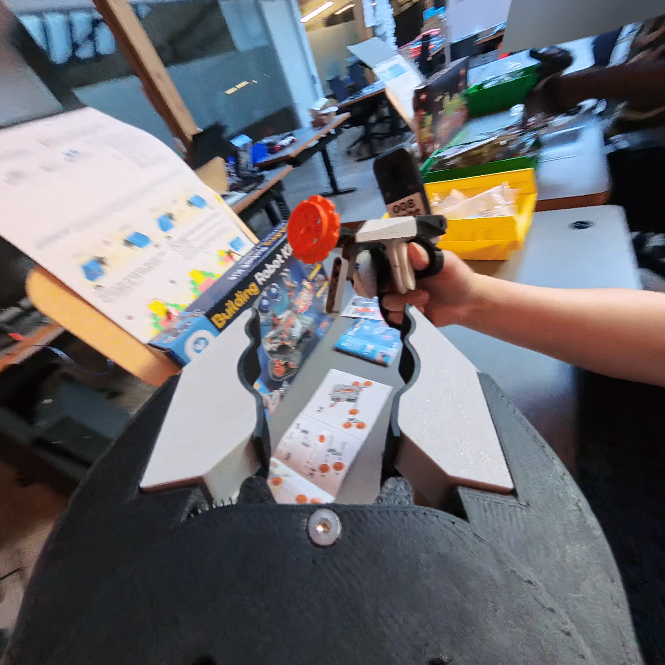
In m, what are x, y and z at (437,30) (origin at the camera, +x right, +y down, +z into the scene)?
(1.471, -4.242, 3.916)

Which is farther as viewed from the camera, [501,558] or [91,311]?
[91,311]

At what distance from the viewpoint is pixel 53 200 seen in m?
0.378

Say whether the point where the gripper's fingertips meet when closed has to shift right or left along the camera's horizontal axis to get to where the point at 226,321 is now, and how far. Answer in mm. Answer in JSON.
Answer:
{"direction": "left", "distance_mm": 150}

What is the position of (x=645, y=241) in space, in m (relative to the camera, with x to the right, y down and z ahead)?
(1.232, -0.358, 1.097)

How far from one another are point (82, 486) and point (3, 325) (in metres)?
1.639

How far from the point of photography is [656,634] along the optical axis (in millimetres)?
207

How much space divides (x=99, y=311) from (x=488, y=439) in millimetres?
484

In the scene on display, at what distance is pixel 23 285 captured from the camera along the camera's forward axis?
1.199 metres

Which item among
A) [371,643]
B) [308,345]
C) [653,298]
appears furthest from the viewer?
[308,345]

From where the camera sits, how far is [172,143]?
3.604m

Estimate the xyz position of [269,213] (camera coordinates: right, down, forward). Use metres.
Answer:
(-0.571, -1.077, 2.519)

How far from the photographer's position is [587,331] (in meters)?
0.292

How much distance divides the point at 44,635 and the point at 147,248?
0.500m

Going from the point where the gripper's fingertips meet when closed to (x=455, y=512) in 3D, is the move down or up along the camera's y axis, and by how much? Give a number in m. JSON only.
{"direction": "down", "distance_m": 0.052}

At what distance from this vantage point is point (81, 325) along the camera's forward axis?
1.222ft

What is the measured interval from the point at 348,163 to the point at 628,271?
4724 millimetres

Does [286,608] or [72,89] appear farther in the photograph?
[72,89]

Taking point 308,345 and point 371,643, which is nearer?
point 371,643

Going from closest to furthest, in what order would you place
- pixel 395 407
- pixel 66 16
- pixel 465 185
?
1. pixel 395 407
2. pixel 465 185
3. pixel 66 16

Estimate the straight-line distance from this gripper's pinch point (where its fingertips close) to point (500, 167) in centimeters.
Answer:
81.8

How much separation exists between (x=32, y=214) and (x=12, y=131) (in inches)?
7.29

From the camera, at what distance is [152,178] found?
45.9 cm

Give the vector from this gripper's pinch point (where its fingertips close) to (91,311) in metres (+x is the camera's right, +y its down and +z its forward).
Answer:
(-0.329, -0.014, 0.228)

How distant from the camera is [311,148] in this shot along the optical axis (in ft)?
8.555

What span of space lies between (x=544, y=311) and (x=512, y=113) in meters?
1.410

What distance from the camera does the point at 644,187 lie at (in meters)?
0.819
